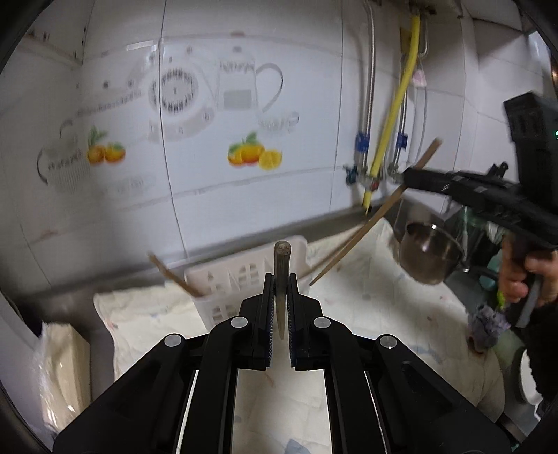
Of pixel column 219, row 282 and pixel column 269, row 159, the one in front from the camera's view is pixel column 219, row 282.
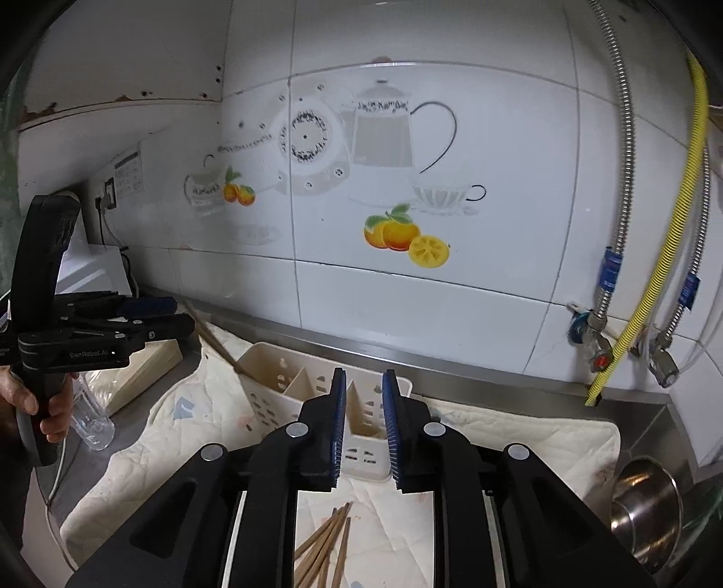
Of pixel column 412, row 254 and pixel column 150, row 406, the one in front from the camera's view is pixel column 412, row 254.
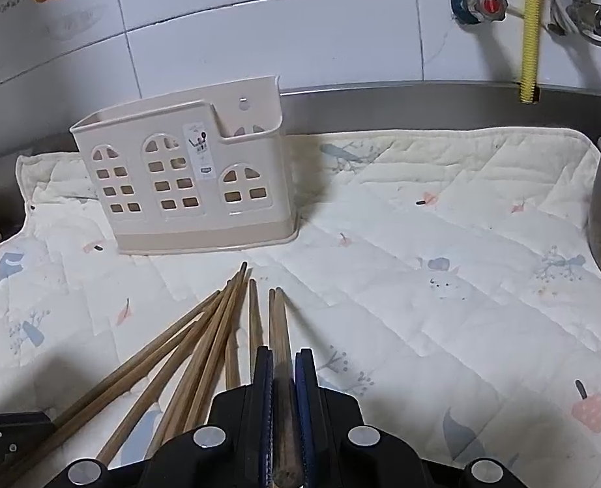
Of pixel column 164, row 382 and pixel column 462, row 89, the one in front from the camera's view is pixel column 164, row 382.
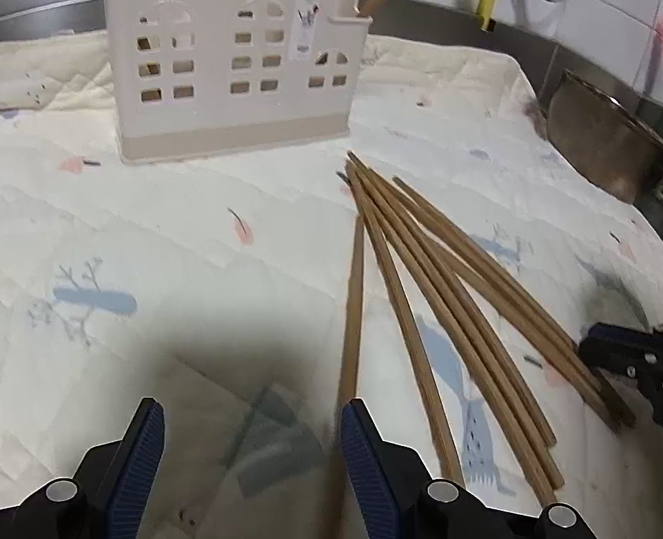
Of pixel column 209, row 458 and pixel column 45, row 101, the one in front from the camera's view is pixel column 209, row 458.
